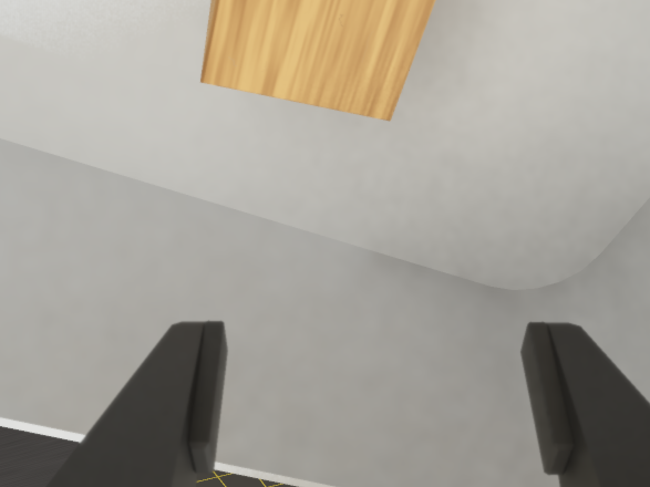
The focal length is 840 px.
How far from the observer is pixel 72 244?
0.689 feet

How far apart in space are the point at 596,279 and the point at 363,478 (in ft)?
0.356

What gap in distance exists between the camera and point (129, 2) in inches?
7.95

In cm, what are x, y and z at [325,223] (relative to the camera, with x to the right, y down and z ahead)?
(0.0, -0.6, 25.1)

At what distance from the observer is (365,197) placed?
245 millimetres

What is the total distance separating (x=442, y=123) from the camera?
229 millimetres

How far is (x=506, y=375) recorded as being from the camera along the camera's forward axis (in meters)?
0.243

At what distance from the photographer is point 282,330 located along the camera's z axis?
219 mm

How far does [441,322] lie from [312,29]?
0.112 meters

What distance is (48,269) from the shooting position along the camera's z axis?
0.659ft

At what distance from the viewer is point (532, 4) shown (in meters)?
0.206

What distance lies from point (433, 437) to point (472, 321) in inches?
2.01

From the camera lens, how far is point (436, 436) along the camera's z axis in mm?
214

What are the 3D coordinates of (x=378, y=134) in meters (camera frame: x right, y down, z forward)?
(0.015, -0.030, 0.230)

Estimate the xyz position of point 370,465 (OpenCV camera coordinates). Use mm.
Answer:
(11, 52, 199)
